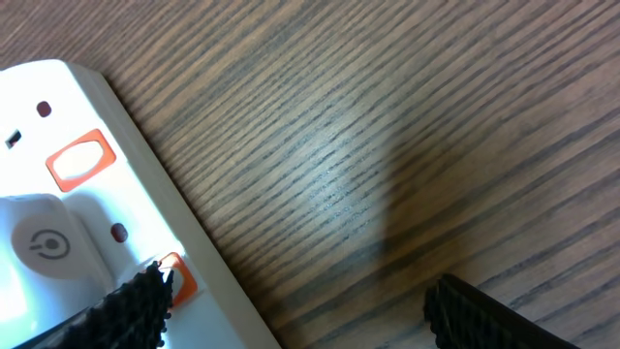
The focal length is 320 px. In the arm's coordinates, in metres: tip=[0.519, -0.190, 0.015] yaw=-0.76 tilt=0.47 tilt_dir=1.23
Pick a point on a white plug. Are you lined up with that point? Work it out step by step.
White plug: pixel (40, 246)
Where the gripper would land: (320, 266)
Gap right in the picture ~ -0.068 m
Gap up in the picture ~ 0.014 m
Picture right, in the arm's axes = (cos(yaw), sin(yaw)) = (cos(-0.76), sin(-0.76)) = (0.725, -0.689)
Picture up, in the arm's axes = (-sin(yaw), cos(yaw)) = (0.689, 0.725)
Move = gap right * picture right + gap up * picture up = -0.068 * (0.725, -0.689) + 0.014 * (0.689, 0.725) = (-0.040, 0.057) m
New position = tip + move = (0.519, -0.190) + (-0.040, 0.057) = (0.479, -0.133) m
Distance to move = sqrt((-0.040)**2 + 0.057**2) = 0.070 m
Lined up (within 0.02 m)? 0.070 >= 0.02, so no
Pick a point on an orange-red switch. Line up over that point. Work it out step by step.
Orange-red switch: pixel (178, 277)
Where the gripper would land: (320, 266)
Gap right in the picture ~ -0.045 m
Gap up in the picture ~ -0.001 m
Picture right, in the arm's axes = (cos(yaw), sin(yaw)) = (cos(-0.76), sin(-0.76)) = (0.725, -0.689)
Picture up, in the arm's axes = (-sin(yaw), cos(yaw)) = (0.689, 0.725)
Move = gap right * picture right + gap up * picture up = -0.045 * (0.725, -0.689) + (-0.001) * (0.689, 0.725) = (-0.033, 0.030) m
New position = tip + move = (0.519, -0.190) + (-0.033, 0.030) = (0.486, -0.160) m
Distance to move = sqrt((-0.033)**2 + 0.030**2) = 0.045 m
Lined up before the move (within 0.02 m)? 0.045 >= 0.02, so no
